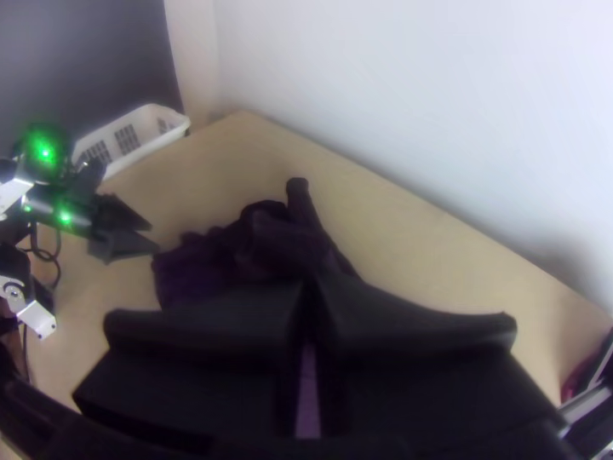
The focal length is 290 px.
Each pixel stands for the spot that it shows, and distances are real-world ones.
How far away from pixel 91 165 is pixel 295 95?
0.621m

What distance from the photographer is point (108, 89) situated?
1.104 m

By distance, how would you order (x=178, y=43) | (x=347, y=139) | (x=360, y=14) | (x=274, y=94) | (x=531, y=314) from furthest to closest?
(x=178, y=43)
(x=274, y=94)
(x=347, y=139)
(x=360, y=14)
(x=531, y=314)

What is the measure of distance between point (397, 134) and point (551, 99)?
0.358 m

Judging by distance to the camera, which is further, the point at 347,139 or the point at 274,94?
the point at 274,94

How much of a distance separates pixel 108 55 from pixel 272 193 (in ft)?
4.191

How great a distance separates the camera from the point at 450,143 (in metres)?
0.532

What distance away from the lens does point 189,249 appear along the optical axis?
1.398 feet

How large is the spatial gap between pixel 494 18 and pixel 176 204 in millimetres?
676

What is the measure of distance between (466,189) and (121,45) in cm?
158.4

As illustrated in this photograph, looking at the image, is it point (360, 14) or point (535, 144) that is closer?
point (535, 144)

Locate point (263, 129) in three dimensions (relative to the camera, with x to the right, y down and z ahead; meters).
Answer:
(-0.112, -0.258, 0.717)

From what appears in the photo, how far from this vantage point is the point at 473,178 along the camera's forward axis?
0.536 meters

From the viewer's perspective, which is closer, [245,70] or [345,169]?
[345,169]

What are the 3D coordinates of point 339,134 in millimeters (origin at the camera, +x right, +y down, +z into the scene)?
(88, -255, 749)

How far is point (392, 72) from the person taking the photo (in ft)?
1.730

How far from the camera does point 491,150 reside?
471mm

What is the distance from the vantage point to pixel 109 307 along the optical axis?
1.235 feet

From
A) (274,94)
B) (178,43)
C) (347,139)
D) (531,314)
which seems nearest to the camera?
(531,314)

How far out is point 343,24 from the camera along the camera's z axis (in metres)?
0.526

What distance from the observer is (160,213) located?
1.688 ft

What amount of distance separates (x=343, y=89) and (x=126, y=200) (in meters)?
0.565

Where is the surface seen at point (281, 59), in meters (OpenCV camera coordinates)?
(-0.075, -0.483, 0.730)
